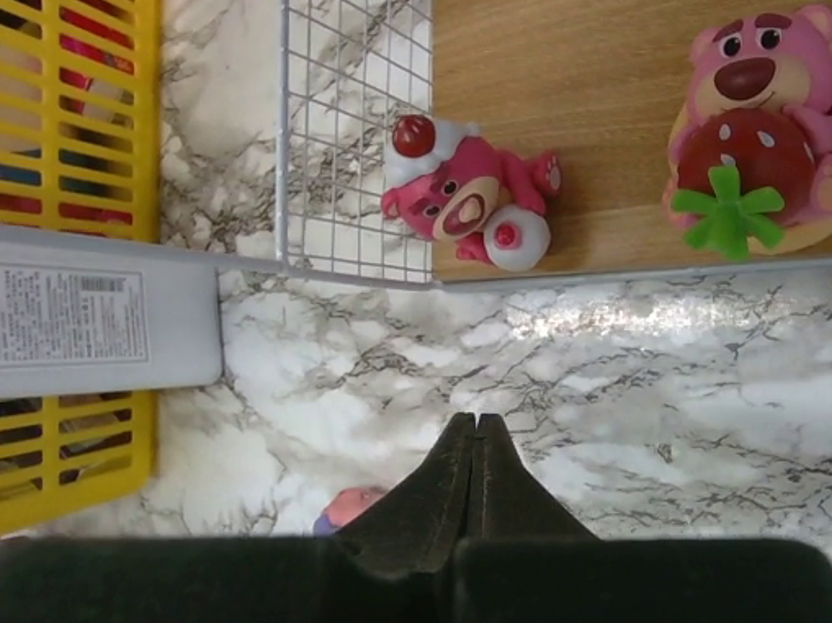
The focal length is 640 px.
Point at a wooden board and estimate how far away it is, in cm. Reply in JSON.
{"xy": [563, 44], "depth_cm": 22.7}
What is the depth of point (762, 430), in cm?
20.4
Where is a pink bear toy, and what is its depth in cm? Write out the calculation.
Position in the image: (465, 192)
Edges: (387, 173), (544, 211)
Span in the image = √((544 - 387)² + (211 - 173)²) = 162 px
Physical span ≈ 5.3 cm
Depth = focal length × physical span / span in the image = 640 × 5.3 / 162 = 20.9 cm
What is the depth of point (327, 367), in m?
0.318
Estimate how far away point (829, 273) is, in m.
0.193
